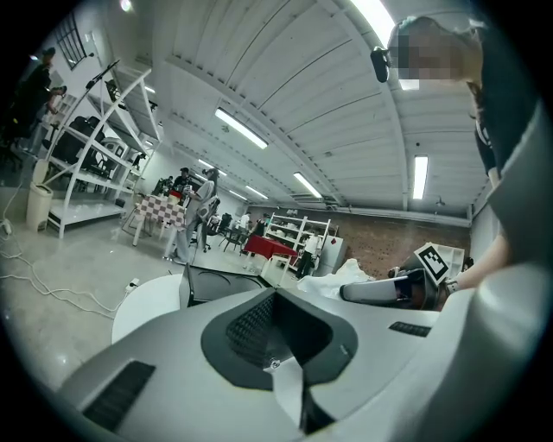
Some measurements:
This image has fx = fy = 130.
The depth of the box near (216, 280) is 1.0 ft.
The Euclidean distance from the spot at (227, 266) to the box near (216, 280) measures 8.6 ft.
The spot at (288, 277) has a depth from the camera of 11.4 ft.
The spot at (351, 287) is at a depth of 0.5 ft.
